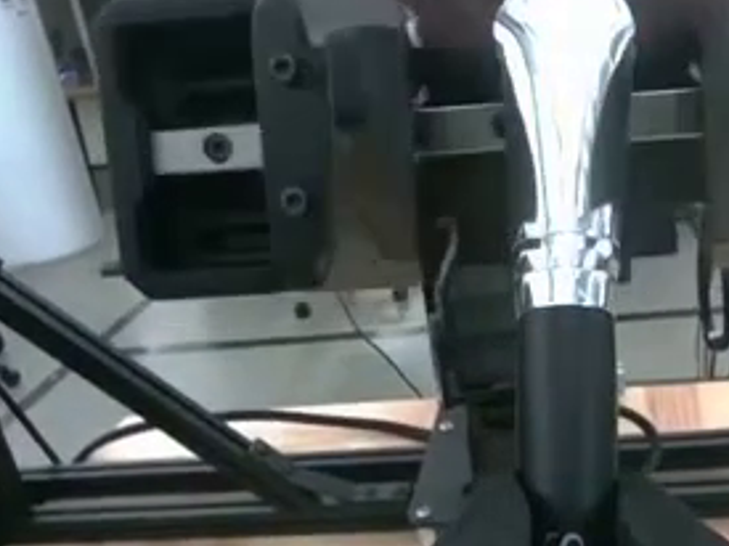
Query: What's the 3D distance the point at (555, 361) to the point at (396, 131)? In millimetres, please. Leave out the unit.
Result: 75
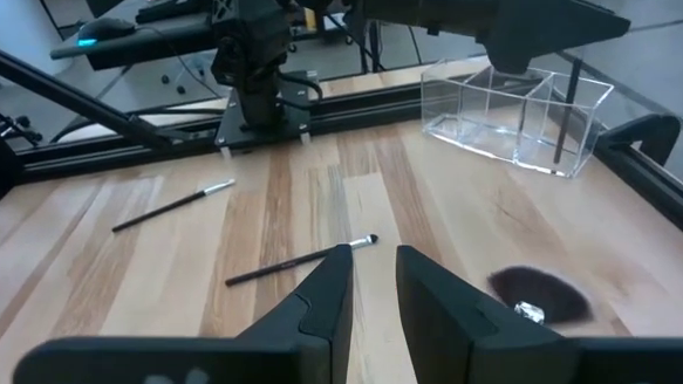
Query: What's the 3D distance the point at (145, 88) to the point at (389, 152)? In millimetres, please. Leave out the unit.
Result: 3238
